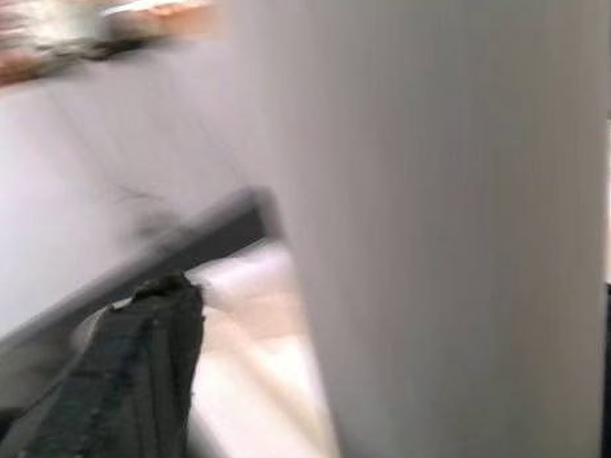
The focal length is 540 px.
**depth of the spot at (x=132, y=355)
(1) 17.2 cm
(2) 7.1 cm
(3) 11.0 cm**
2

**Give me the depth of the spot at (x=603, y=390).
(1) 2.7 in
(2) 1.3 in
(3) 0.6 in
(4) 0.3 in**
1

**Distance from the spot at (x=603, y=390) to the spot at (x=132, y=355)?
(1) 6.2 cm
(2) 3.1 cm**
1

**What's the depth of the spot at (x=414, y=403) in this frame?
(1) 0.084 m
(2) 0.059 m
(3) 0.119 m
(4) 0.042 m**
2

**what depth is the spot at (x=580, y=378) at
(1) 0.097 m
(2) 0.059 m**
2

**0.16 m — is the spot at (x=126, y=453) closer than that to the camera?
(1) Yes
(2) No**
1

